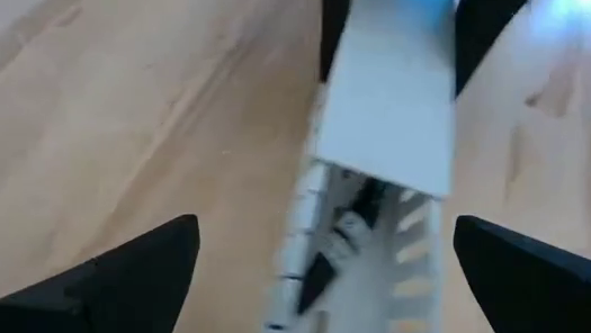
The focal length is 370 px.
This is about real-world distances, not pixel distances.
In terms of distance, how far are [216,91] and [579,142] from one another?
0.794 ft

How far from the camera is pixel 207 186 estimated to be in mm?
178

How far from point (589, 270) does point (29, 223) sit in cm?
18.9

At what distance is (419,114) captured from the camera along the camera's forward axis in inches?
5.46

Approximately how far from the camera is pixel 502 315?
77mm

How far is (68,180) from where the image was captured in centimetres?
16.3

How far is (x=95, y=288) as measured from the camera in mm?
60

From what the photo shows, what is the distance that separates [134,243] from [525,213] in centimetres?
21.8

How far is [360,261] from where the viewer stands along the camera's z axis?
0.473ft

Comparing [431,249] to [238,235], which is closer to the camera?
[431,249]

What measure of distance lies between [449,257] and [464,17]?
113 mm

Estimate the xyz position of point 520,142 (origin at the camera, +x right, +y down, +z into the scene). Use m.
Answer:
(0.145, -0.016, 0.238)

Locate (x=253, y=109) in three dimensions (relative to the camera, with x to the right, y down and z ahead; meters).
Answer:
(-0.024, -0.032, 0.203)

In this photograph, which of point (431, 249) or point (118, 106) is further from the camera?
point (118, 106)

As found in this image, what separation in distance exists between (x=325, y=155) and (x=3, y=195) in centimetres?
14.3

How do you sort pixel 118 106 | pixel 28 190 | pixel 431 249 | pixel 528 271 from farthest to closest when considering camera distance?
pixel 118 106 → pixel 28 190 → pixel 431 249 → pixel 528 271

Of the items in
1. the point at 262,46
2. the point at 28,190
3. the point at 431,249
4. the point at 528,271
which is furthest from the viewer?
the point at 262,46

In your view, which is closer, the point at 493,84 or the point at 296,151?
the point at 296,151

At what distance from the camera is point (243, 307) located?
0.518 feet

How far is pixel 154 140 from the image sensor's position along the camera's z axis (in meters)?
0.182

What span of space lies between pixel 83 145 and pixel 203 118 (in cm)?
5.9

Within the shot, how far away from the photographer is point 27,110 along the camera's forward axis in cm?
17.3

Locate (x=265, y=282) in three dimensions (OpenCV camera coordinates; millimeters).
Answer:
(-14, 53, 165)
